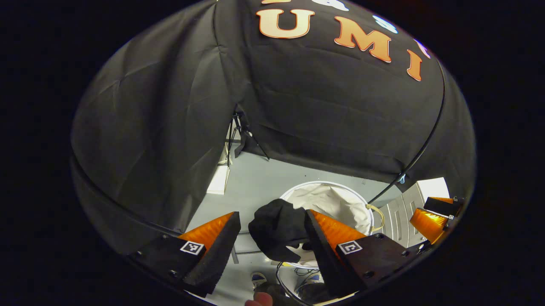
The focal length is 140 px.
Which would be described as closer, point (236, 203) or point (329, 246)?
point (329, 246)

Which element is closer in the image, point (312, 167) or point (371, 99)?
point (371, 99)

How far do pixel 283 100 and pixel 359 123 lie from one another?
19.68 inches

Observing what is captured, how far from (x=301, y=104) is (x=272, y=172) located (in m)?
0.560

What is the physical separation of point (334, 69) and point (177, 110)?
86.8 centimetres

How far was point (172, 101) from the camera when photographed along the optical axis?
1.665ft

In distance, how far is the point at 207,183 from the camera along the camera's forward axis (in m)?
0.900

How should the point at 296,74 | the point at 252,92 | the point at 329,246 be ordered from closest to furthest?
the point at 329,246 → the point at 296,74 → the point at 252,92

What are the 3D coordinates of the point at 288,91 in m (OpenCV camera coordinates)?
(0.098, -0.423, 0.712)

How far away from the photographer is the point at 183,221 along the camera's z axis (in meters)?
0.735

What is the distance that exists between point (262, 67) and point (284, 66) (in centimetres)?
13.2

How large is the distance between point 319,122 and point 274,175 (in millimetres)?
513

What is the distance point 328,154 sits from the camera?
950 mm

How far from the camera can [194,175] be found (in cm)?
79.0

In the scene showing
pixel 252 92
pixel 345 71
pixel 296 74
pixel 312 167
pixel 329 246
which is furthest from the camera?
pixel 312 167

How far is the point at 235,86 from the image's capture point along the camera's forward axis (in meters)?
0.763

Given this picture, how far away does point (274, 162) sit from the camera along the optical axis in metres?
1.033

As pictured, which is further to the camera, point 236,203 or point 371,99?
point 236,203

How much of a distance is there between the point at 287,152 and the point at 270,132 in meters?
0.223

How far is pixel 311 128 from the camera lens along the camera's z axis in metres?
0.837

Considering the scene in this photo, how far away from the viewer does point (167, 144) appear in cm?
56.9

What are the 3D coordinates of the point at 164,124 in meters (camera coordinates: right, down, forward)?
(-0.544, -0.176, 0.518)

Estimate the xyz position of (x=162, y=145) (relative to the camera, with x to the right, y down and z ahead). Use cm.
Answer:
(-57.0, -5.5, 54.5)
